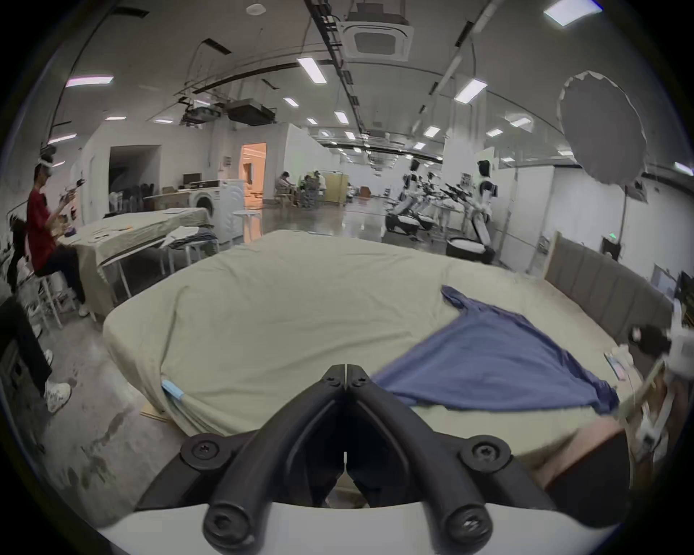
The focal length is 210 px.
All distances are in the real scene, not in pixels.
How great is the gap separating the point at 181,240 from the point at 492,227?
471.2 centimetres

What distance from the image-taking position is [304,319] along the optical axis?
18.39 inches

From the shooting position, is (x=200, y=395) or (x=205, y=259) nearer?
(x=200, y=395)

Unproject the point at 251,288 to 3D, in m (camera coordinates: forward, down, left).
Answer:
(0.569, 0.030, 0.287)

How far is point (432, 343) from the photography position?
0.42m

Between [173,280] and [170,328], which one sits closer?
[170,328]

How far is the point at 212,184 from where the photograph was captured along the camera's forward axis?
6.680 feet

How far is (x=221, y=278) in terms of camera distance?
1.986 feet

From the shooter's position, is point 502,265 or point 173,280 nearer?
point 173,280

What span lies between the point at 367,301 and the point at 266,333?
0.29m

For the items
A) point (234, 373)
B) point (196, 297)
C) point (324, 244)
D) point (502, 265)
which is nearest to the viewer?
point (234, 373)

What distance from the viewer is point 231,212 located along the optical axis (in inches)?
93.62

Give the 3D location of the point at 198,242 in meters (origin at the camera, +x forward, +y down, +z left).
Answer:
(1.037, -0.223, 0.917)

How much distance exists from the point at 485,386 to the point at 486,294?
528 mm

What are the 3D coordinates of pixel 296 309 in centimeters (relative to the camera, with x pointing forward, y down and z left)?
(50.2, 7.8, 12.7)

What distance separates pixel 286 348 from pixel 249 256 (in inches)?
23.13

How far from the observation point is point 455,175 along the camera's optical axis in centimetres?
520.2

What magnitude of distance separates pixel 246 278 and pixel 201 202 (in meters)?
2.40

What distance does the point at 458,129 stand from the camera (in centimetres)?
459.3

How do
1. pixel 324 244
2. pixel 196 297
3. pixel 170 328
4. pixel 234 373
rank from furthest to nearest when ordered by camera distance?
pixel 324 244
pixel 196 297
pixel 170 328
pixel 234 373

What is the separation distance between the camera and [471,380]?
322mm

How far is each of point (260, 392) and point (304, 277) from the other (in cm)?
44.9

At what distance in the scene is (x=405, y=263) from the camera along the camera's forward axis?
3.065ft
